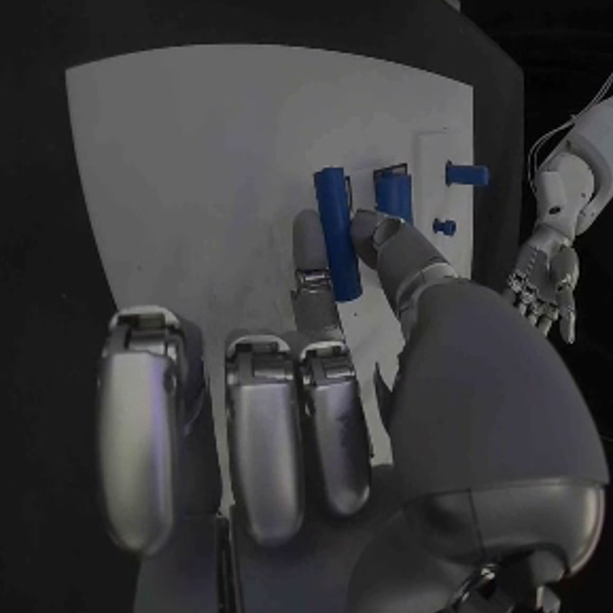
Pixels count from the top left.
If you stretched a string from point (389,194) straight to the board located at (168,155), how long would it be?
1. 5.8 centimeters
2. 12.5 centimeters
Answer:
2
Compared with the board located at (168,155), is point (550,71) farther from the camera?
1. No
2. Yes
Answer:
2
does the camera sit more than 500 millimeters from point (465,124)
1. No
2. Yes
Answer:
1
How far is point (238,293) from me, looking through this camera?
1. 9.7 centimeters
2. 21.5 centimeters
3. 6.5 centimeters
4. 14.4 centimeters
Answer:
4
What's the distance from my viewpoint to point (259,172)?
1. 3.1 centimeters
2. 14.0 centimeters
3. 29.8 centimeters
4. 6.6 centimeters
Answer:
2
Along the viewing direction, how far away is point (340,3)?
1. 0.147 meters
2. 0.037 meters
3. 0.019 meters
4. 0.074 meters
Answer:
1
